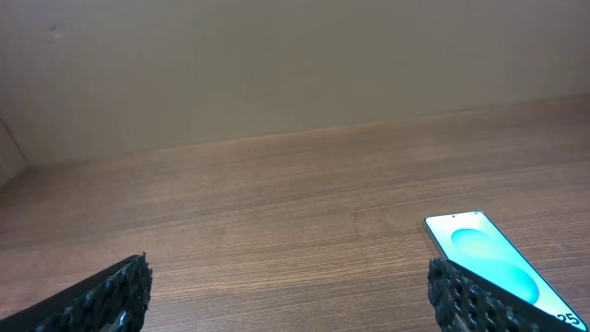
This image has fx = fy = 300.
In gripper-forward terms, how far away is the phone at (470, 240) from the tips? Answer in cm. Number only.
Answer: 17.5
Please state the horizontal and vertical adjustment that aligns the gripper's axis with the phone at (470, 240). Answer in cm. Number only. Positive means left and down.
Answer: (-18.3, 13.3)
